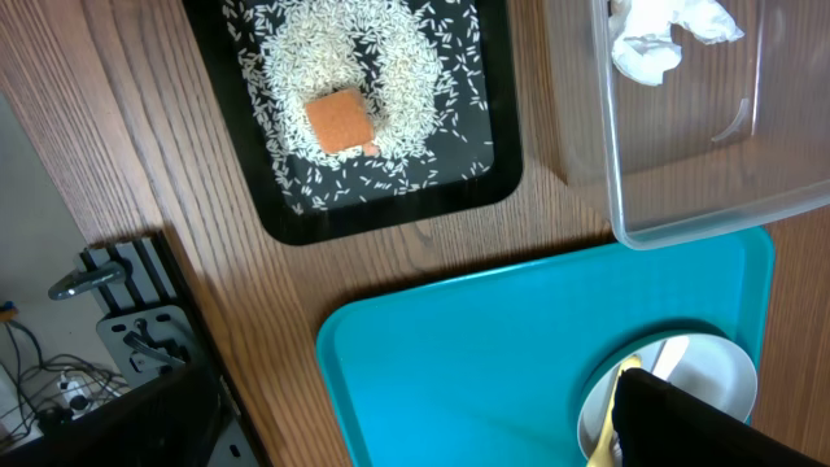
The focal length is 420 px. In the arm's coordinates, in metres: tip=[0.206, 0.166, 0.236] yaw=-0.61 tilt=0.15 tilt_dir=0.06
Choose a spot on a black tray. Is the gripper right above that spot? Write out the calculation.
Black tray: pixel (315, 226)
Going straight down, the gripper lands at: (378, 166)
Error right in the picture: about -0.049 m
Error up in the picture: about -0.045 m
Picture right, in the arm's axes = (cos(yaw), sin(yaw)) = (cos(-0.61), sin(-0.61)) = (0.820, -0.573)
Picture up, in the arm's axes = (-sin(yaw), cos(yaw)) = (0.573, 0.820)
Move = error right * picture right + error up * picture up = -0.049 * (0.820, -0.573) + (-0.045) * (0.573, 0.820) = (-0.066, -0.009) m
New position = tip + move = (0.206, 0.166) + (-0.066, -0.009) = (0.140, 0.157) m
Length of the move = sqrt((-0.066)^2 + (-0.009)^2) = 0.067 m
Lined up (within 0.02 m)? 0.067 >= 0.02, so no
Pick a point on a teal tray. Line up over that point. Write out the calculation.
Teal tray: pixel (459, 358)
Going straight down, the gripper lands at: (378, 166)
Error right in the picture: about 0.073 m
Error up in the picture: about -0.182 m
Picture right, in the arm's axes = (cos(yaw), sin(yaw)) = (cos(-0.61), sin(-0.61)) = (0.820, -0.573)
Picture up, in the arm's axes = (-sin(yaw), cos(yaw)) = (0.573, 0.820)
Move = error right * picture right + error up * picture up = 0.073 * (0.820, -0.573) + (-0.182) * (0.573, 0.820) = (-0.044, -0.191) m
New position = tip + move = (0.206, 0.166) + (-0.044, -0.191) = (0.162, -0.025) m
Length of the move = sqrt((-0.044)^2 + (-0.191)^2) = 0.196 m
Lined up before the move (within 0.02 m)? 0.196 >= 0.02, so no
